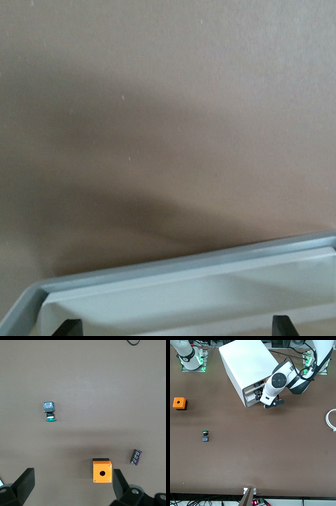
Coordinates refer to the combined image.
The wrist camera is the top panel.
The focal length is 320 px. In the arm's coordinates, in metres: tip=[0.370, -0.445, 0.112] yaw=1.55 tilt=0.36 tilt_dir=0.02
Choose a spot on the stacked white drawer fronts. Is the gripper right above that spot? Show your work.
Stacked white drawer fronts: pixel (206, 301)
Spot straight below the gripper: (185, 216)
Error right in the picture ≈ 0.015 m
Error up in the picture ≈ -0.061 m
Picture right, in the arm's axes = (cos(yaw), sin(yaw)) = (cos(1.55), sin(1.55)) = (0.021, 1.000)
Picture up, in the arm's axes = (-sin(yaw), cos(yaw)) = (-1.000, 0.021)
Move = error right * picture right + error up * picture up = 0.015 * (0.021, 1.000) + (-0.061) * (-1.000, 0.021) = (0.061, 0.014) m
Target = tip + move = (0.370, -0.445) + (0.061, 0.014) = (0.431, -0.431) m
Length of the move = sqrt(0.061^2 + 0.014^2) = 0.063 m
Lined up (within 0.02 m)? 0.063 >= 0.02, so no
